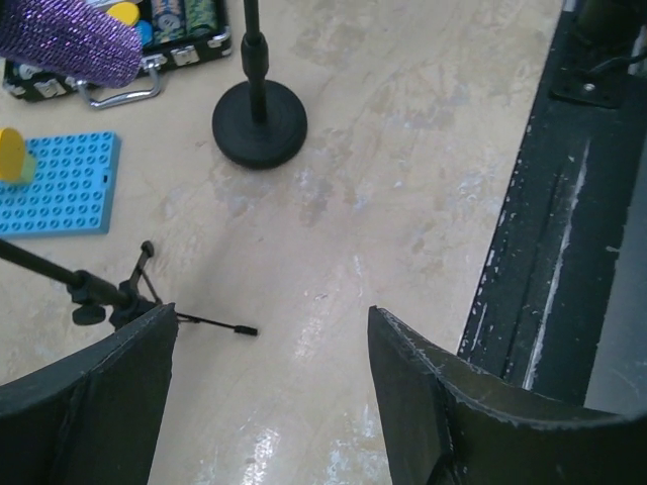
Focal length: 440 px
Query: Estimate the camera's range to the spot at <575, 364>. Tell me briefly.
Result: Depth: 15.8 inches.
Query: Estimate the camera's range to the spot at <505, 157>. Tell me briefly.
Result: Depth: 19.1 inches.
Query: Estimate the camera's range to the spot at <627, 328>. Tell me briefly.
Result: Depth: 16.1 inches.
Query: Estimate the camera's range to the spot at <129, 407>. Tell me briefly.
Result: Depth: 4.0 inches.
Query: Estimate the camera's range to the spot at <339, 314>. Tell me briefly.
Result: Depth: 17.2 inches.
